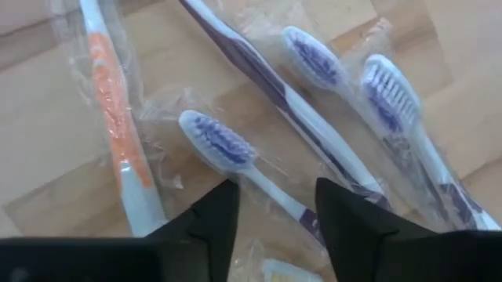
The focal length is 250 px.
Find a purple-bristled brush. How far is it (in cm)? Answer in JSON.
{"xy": [328, 144], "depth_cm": 11.6}
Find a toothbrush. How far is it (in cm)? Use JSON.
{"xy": [140, 197], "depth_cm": 10.3}
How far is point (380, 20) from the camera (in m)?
0.12
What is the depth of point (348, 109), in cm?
11.8
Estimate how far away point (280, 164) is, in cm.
11.4
